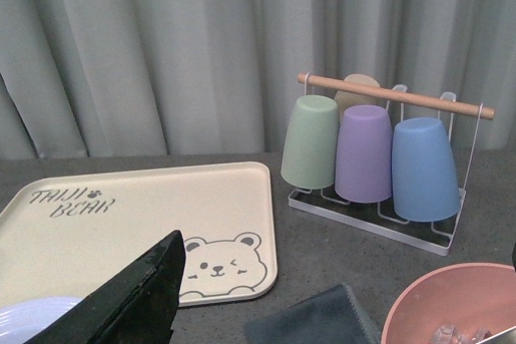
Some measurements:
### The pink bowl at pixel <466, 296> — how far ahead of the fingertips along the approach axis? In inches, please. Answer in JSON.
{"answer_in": 6.9}

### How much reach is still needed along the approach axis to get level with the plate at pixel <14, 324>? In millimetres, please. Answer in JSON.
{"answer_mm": 172}

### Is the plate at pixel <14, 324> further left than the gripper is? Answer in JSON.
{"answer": true}

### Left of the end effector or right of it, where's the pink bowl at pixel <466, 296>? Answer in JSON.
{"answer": "right"}

